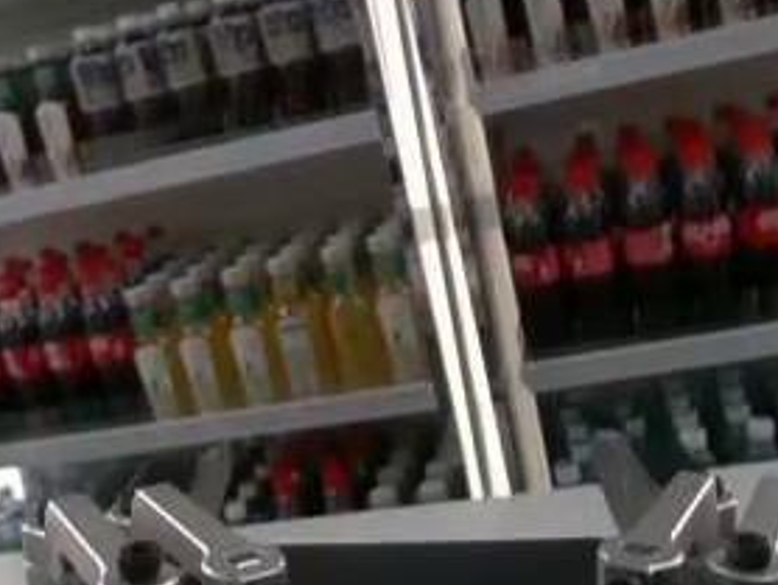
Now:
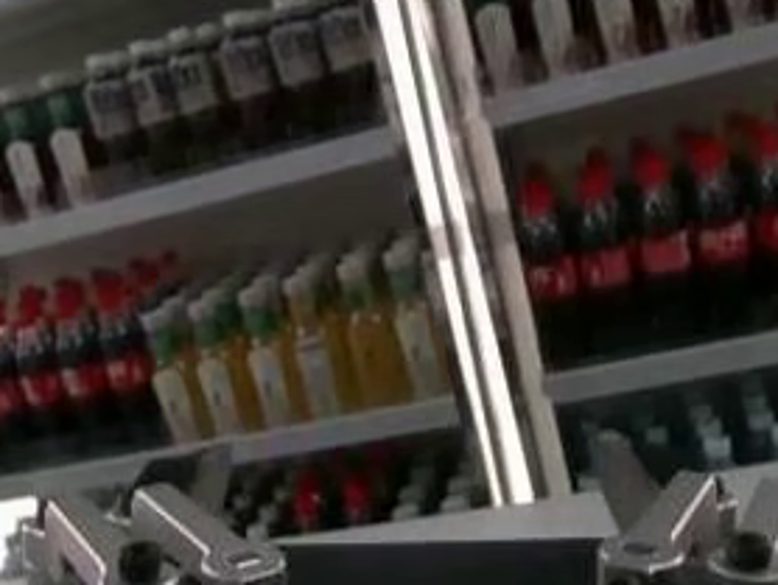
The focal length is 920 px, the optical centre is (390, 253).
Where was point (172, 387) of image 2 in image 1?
[153, 363]
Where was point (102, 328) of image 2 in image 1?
[85, 303]
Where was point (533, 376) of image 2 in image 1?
[512, 363]
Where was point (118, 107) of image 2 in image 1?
[105, 82]
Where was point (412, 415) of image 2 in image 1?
[392, 398]
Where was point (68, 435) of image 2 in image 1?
[50, 408]
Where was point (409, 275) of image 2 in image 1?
[393, 258]
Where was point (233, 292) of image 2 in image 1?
[217, 270]
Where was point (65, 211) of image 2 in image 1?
[50, 184]
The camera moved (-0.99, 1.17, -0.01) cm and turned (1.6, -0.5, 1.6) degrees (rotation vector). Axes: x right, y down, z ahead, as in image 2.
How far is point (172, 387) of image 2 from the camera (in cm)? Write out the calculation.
In image 1: (153, 363)
Lens distortion: small
Without the rotation = (153, 363) rotated by (-1.6, 0.5, -1.6) degrees = (164, 395)
Parallax in x = 164 - 172 = -8 px, too small to triangulate
Depth by eye ≈ 129.4 cm
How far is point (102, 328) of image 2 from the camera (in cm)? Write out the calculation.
In image 1: (85, 303)
Lens distortion: small
Without the rotation = (85, 303) rotated by (-1.6, 0.5, -1.6) degrees = (95, 337)
Parallax in y = 337 - 328 = 9 px, too small to triangulate
Depth by eye ≈ 131.2 cm
